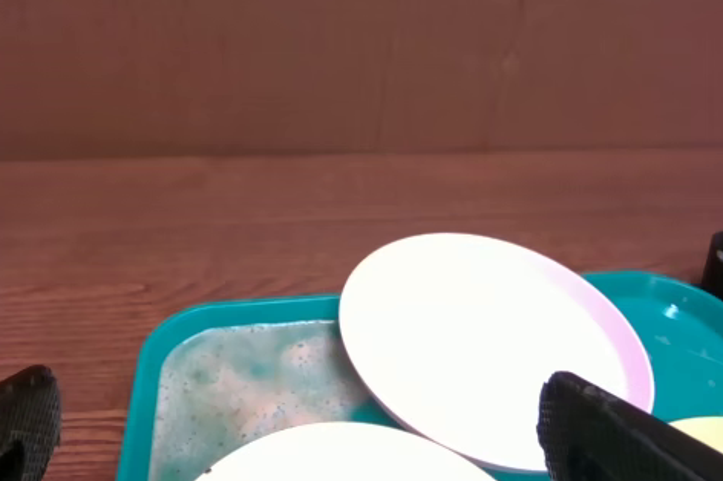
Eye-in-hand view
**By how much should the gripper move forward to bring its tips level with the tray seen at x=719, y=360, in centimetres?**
18.3 centimetres.

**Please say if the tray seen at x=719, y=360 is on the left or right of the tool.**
Right.

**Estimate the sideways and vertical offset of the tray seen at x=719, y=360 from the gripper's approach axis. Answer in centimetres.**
Right 27.9 centimetres / down 15.9 centimetres.

